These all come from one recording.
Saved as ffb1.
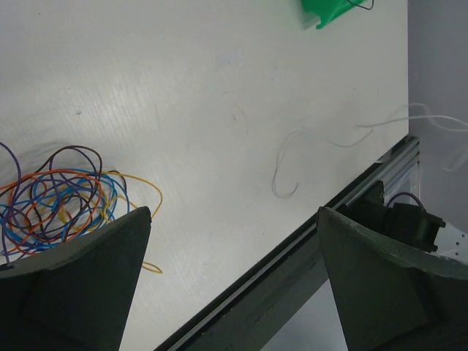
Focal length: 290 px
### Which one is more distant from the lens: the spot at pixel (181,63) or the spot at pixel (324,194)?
spot at pixel (324,194)

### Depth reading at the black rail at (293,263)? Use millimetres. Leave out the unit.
515

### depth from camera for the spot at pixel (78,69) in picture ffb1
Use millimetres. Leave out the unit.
259

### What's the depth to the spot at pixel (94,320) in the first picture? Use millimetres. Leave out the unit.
91

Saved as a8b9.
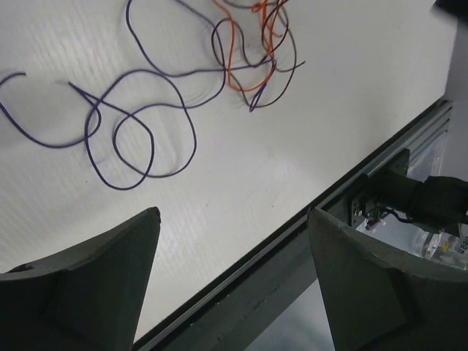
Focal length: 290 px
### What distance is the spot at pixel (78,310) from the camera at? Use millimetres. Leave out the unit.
74

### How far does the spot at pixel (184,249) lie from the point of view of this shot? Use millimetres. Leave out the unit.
296

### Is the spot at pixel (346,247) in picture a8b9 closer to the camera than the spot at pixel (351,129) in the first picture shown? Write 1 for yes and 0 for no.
1

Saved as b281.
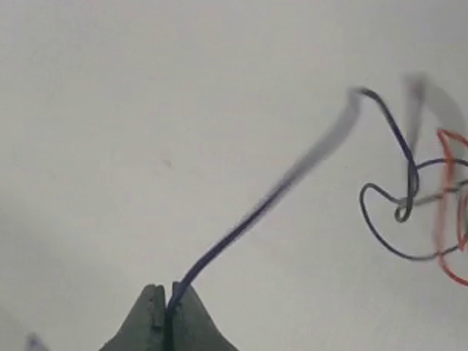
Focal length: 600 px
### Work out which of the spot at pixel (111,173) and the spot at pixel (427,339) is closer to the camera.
spot at pixel (427,339)

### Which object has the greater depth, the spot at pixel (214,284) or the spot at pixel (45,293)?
spot at pixel (45,293)

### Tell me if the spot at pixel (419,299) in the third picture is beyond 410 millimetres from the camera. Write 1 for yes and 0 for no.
0

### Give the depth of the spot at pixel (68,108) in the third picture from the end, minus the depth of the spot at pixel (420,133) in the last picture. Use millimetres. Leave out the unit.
-74

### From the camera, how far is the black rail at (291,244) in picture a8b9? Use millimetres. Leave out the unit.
418

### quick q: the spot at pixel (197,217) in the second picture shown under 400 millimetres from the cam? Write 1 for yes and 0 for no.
1

